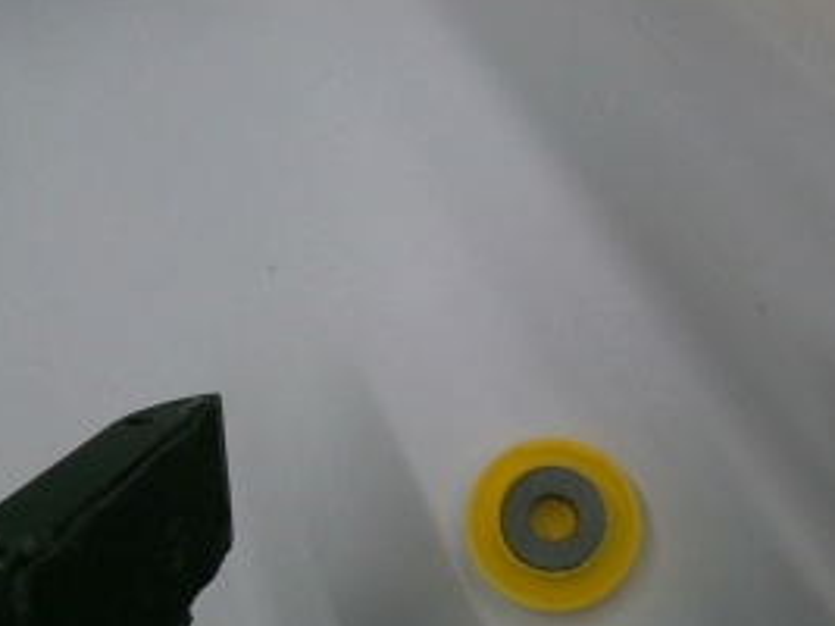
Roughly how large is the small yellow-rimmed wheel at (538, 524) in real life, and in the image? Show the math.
Real size ≈ 3.0 cm
Edges: (467, 524), (639, 524)
Apparent size = 639 − 467 = 172 px
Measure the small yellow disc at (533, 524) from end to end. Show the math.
Real size ≈ 3.0 cm
Edges: (467, 524), (639, 524)
Apparent size = 639 − 467 = 172 px
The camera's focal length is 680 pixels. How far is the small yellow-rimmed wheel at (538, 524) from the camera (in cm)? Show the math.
Depth = focal length × real size ÷ apparent size = 680 × 3.0 ÷ 172 = 11.9 cm
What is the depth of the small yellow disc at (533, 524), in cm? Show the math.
Depth = focal length × real size ÷ apparent size = 680 × 3.0 ÷ 172 = 11.9 cm
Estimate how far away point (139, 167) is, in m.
0.168
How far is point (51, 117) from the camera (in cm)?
17.8
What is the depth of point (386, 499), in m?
0.126
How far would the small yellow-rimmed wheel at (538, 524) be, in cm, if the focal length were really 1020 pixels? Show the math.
Depth = focal length × real size ÷ apparent size = 1020 × 3.0 ÷ 172 = 17.8 cm
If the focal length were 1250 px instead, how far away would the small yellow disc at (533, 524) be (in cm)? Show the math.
Depth = focal length × real size ÷ apparent size = 1250 × 3.0 ÷ 172 = 21.8 cm
